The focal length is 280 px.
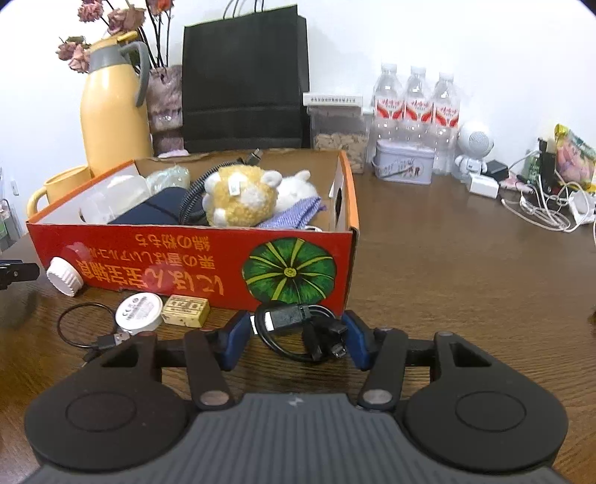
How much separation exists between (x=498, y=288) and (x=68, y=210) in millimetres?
476

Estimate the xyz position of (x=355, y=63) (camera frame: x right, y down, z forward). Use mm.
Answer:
(124, -391, 482)

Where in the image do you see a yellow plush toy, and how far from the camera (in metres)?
[239, 196], 0.205 metres

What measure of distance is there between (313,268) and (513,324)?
0.576ft

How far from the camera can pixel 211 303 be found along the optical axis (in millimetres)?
198

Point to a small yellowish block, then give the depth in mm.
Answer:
(186, 316), 178 mm

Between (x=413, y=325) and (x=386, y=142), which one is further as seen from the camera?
(x=386, y=142)

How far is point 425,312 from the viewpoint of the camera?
7.67 inches

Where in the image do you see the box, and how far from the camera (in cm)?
[168,252], 17.5 cm

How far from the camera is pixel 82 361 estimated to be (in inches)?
5.71

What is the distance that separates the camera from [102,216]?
0.251m

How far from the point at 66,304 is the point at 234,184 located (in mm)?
198

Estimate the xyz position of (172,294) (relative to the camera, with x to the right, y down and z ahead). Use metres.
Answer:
(-0.096, 0.035, 0.198)

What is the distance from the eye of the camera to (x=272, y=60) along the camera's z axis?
414mm

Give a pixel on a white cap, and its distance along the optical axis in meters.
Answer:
(66, 275), 0.184 meters

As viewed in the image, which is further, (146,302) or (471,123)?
(471,123)

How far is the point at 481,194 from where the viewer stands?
42.5cm

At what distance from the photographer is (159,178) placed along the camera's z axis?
0.330 metres

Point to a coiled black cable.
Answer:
(294, 317)

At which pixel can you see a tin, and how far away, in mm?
(405, 165), 449 mm

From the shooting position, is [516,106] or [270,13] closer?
[270,13]

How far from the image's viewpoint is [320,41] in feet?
1.539

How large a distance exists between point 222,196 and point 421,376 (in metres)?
0.190
